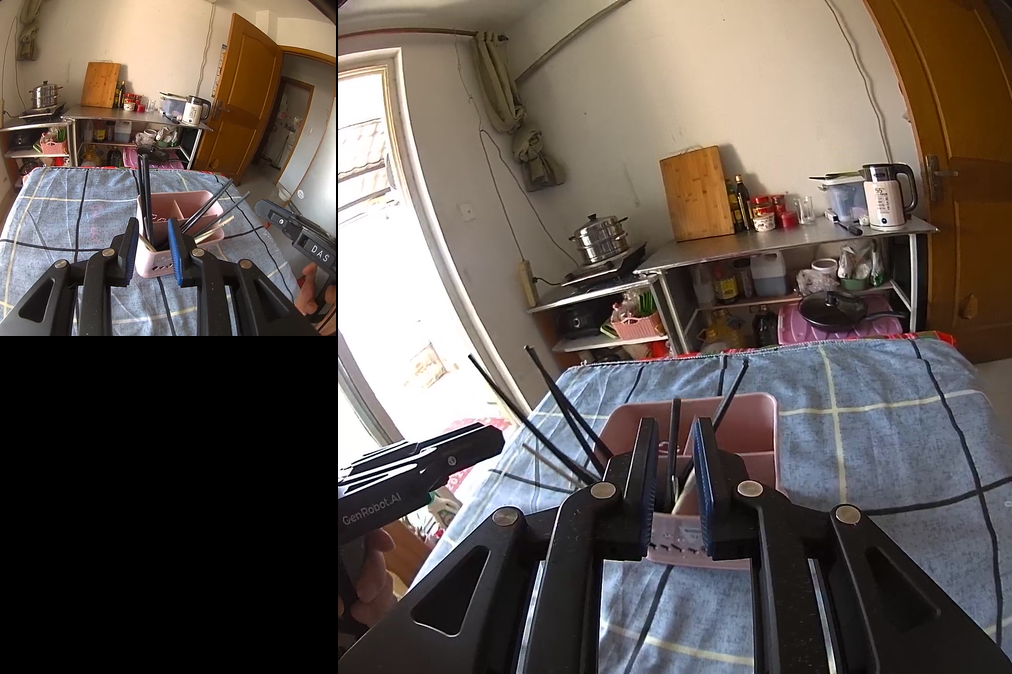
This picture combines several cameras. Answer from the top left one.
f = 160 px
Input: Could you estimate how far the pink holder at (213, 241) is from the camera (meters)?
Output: The pink holder at (213, 241) sits about 0.242 meters away.
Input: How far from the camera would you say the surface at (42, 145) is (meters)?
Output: Maybe 0.935 meters.
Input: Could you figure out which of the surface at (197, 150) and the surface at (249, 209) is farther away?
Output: It's the surface at (197, 150).
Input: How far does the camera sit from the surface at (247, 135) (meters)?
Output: 1.606 meters, roughly.
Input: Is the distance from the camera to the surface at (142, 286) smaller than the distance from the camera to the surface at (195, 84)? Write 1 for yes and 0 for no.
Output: 1
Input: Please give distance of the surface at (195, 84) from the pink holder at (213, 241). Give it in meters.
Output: ~1.627 meters
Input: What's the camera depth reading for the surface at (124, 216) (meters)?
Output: The surface at (124, 216) sits about 0.369 meters away.
